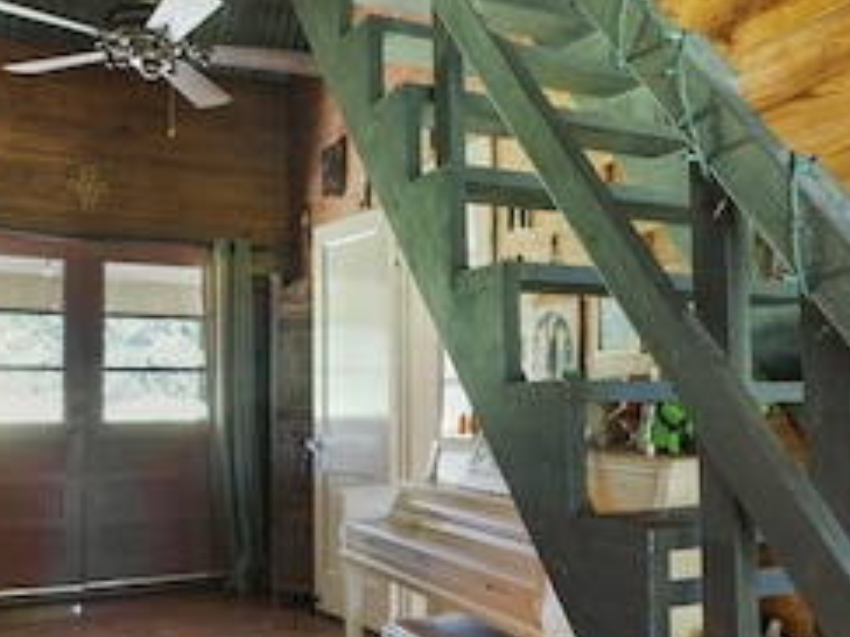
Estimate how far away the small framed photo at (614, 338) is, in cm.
339.5
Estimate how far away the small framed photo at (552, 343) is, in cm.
371.7
